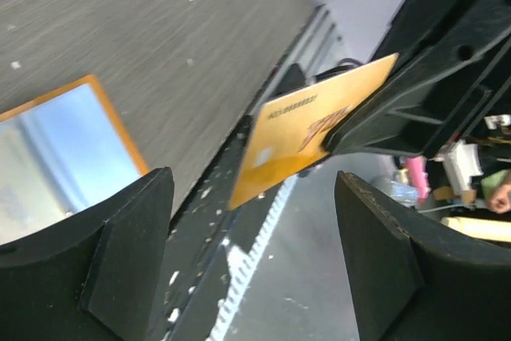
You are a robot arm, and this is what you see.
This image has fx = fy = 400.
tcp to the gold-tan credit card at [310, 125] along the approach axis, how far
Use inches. 0.8 inches
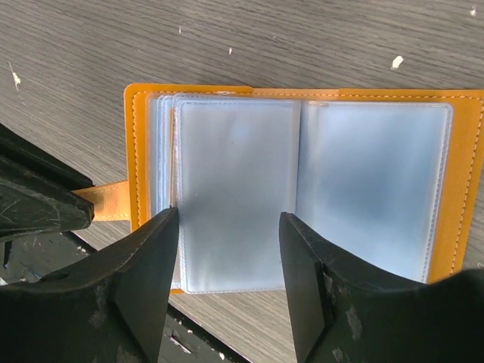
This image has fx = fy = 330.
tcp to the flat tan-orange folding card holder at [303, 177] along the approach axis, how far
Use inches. 0.6 inches
